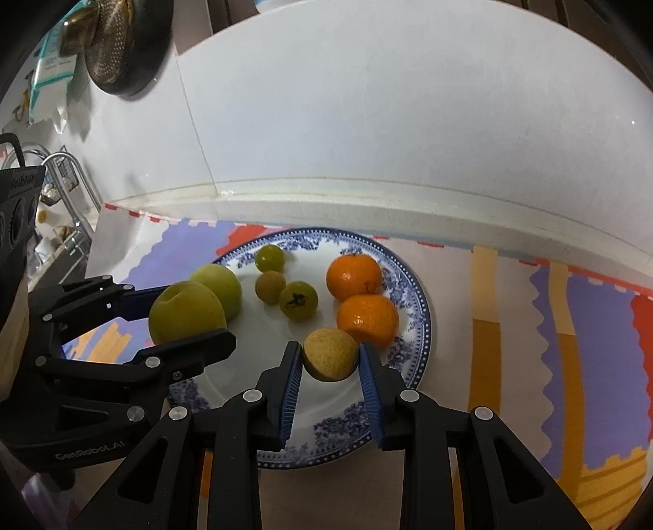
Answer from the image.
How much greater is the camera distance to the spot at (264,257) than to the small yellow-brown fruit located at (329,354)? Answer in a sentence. The spot at (264,257) sits 113 mm further back.
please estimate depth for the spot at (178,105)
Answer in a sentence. The camera is 209 mm from the spot at (178,105).
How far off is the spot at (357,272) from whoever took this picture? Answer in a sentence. The spot at (357,272) sits about 177 mm away.
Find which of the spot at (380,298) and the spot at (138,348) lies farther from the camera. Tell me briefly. the spot at (138,348)
